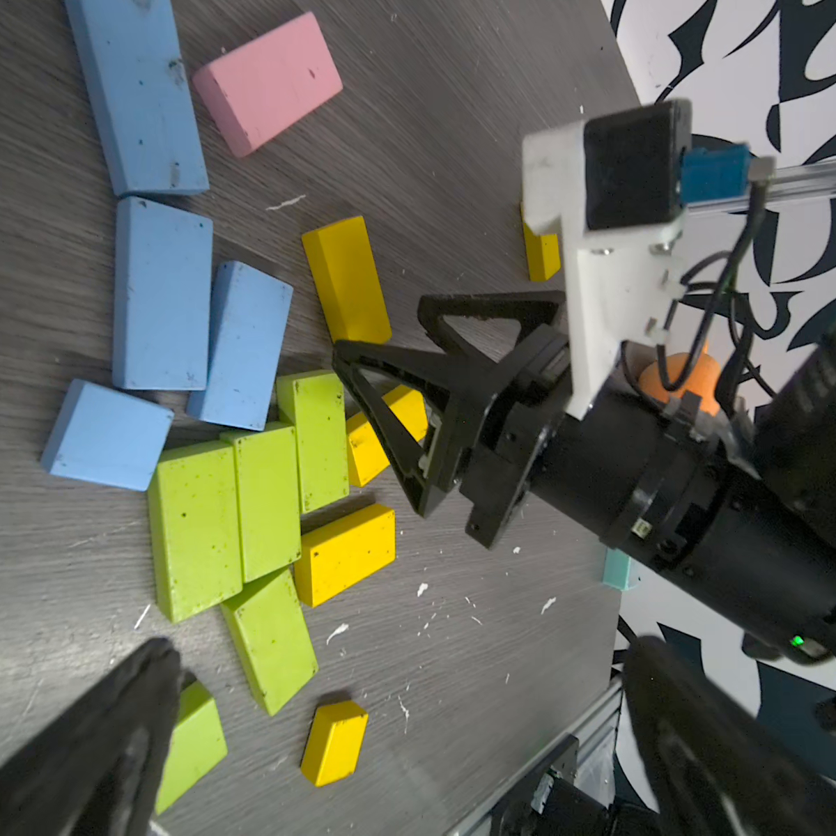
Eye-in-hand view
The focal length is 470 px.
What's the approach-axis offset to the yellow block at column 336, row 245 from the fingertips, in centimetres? 16.6 centimetres or so.
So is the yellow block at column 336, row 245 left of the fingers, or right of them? That's left.
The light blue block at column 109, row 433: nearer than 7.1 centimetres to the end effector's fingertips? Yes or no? no
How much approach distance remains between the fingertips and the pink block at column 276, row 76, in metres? That'd be 0.162 metres.
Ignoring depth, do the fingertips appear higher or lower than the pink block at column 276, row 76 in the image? In the image, the fingertips appear lower than the pink block at column 276, row 76.
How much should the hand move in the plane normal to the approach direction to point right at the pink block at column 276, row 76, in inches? To line the gripper up with the pink block at column 276, row 76 in its own frame, it should move 1.8 inches to the left and 4.4 inches up.
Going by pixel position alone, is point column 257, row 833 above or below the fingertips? Point column 257, row 833 appears below the fingertips in the 2D image.
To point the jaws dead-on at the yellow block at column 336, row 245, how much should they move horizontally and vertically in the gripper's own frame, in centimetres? Move 2.6 centimetres to the left and 5.0 centimetres up.
